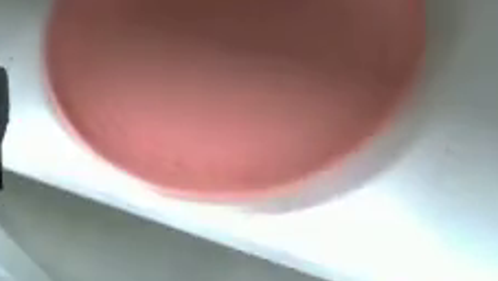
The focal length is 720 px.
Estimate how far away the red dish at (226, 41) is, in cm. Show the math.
True span ≈ 17.6 cm
Edge pixels: (47, 41), (424, 41)
Apparent span = 424 - 47 = 377 px
Depth = focal length × true span / apparent span = 720 × 17.6 / 377 = 33.6 cm
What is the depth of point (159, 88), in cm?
32.5
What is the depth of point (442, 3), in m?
0.346
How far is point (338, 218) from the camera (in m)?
0.287
